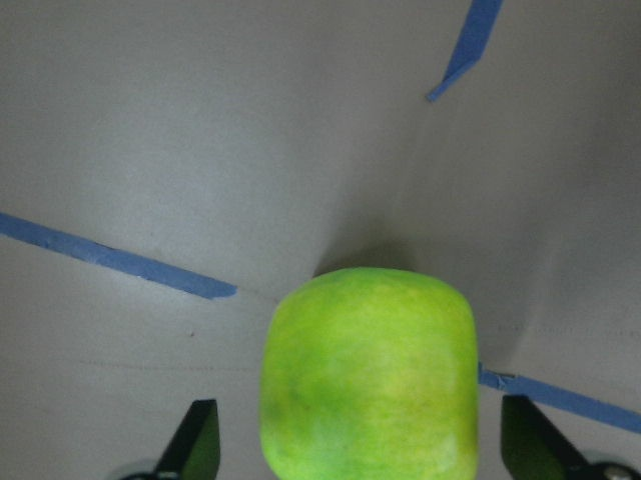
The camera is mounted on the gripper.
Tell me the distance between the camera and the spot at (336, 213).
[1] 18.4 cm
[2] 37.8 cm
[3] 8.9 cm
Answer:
1
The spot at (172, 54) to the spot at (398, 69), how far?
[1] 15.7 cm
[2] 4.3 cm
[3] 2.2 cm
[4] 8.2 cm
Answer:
4
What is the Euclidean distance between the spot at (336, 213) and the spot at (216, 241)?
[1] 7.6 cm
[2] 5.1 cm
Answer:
2
